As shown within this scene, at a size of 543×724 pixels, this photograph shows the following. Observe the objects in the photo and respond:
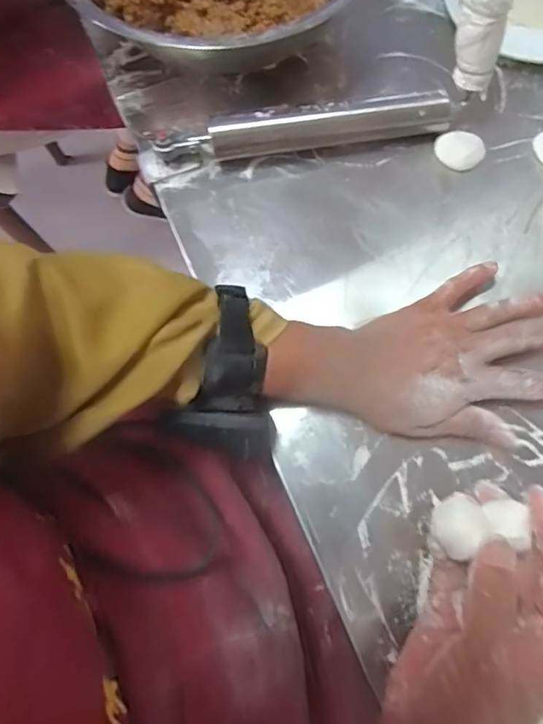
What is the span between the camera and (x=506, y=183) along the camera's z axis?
40.4 cm

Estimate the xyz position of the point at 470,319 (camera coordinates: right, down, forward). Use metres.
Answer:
(0.140, -0.032, 0.350)

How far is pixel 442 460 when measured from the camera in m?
0.367

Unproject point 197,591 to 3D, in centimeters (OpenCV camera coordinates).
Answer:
(-3.9, 12.8, 35.4)

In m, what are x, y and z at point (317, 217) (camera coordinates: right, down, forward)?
(0.040, -0.123, 0.417)

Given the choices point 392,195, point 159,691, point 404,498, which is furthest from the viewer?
point 392,195

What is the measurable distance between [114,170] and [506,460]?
0.978 m

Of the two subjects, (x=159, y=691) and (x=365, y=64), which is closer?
(x=159, y=691)

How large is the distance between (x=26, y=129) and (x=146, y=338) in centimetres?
46.5

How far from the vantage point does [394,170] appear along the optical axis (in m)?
0.420

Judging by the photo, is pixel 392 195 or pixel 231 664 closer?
pixel 231 664

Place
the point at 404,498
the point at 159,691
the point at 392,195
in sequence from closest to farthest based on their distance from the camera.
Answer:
the point at 159,691 → the point at 404,498 → the point at 392,195

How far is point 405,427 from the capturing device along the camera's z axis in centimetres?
34.9

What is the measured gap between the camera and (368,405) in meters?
0.340

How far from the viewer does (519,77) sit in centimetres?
42.6

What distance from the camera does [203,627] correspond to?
0.345m

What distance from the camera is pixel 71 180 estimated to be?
4.043ft

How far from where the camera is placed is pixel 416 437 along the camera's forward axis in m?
0.357

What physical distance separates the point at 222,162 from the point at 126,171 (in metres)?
0.724

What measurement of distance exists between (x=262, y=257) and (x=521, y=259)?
20.8cm

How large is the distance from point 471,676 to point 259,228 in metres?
0.312

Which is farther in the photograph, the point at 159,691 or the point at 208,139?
the point at 208,139

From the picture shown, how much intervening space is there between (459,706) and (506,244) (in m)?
0.297
